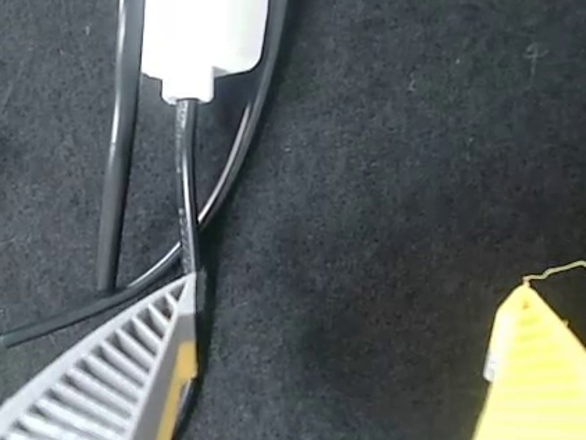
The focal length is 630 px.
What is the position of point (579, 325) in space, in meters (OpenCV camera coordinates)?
(0.055, 0.020, 0.129)

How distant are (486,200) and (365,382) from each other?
0.046 metres

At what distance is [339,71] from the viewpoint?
0.475ft

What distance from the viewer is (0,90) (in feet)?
0.563

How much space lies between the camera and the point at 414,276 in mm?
138

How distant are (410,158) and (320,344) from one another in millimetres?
45

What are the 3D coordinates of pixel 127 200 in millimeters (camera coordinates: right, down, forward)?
(-42, -5, 158)

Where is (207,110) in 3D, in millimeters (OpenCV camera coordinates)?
(-21, -27, 153)

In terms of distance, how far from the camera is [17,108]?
0.556 ft

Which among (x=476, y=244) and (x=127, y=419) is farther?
(x=476, y=244)

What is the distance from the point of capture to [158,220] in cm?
15.5

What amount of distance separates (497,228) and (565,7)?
4.7 cm

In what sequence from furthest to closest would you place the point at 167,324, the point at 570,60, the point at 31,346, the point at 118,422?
1. the point at 31,346
2. the point at 570,60
3. the point at 167,324
4. the point at 118,422

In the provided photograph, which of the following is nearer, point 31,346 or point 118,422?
point 118,422

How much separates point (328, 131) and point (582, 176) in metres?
0.052

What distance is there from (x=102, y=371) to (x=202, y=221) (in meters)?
0.058

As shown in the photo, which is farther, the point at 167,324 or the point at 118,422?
the point at 167,324

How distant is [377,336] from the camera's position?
13.9cm

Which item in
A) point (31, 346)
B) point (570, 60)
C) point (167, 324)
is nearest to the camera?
point (167, 324)

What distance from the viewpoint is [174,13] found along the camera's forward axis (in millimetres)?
134

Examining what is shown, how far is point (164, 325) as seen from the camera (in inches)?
4.28

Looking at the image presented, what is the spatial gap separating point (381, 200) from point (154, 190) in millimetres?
56

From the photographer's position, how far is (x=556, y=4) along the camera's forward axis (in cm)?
13.4
